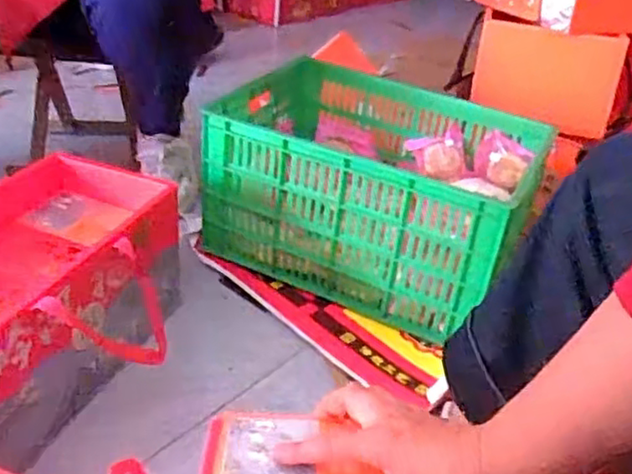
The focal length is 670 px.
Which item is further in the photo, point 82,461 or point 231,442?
point 82,461

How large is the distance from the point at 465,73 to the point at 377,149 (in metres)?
0.307

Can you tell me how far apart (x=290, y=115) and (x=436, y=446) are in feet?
3.066

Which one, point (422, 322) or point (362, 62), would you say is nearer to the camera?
point (422, 322)

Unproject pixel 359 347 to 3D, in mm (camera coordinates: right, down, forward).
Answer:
(65, 159, 991)

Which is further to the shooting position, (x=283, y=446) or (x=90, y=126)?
(x=90, y=126)

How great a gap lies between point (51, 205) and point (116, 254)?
0.191 meters

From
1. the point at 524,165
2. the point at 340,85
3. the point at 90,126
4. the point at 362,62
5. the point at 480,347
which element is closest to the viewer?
the point at 480,347

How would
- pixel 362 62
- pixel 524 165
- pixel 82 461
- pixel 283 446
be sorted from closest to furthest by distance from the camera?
pixel 283 446 → pixel 82 461 → pixel 524 165 → pixel 362 62

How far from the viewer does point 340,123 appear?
4.205ft

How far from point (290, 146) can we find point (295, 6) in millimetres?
1878

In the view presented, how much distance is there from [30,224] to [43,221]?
0.68 inches

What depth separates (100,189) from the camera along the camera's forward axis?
3.193 feet

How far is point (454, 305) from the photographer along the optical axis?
961 millimetres

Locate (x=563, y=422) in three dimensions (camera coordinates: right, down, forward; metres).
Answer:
(0.145, 0.107, 0.393)

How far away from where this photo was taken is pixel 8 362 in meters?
0.677

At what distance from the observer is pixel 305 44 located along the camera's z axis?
2.871 m

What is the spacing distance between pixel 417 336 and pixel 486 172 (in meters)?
0.334

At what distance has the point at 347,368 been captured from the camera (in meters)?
0.949

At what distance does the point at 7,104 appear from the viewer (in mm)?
1630

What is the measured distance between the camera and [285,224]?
1053mm

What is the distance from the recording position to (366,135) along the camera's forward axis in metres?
1.266

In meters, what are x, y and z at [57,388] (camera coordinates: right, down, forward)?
(-0.298, 0.174, 0.803)
